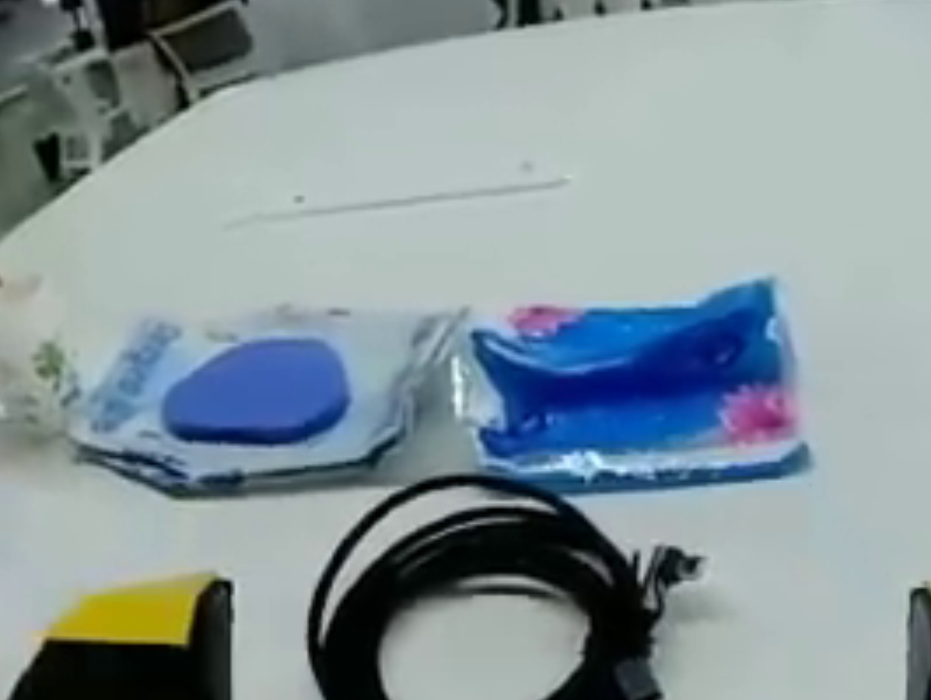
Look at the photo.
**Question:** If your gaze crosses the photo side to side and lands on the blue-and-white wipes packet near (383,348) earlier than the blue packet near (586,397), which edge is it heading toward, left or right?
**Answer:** right

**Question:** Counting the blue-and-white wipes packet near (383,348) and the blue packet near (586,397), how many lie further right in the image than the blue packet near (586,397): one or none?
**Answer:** none

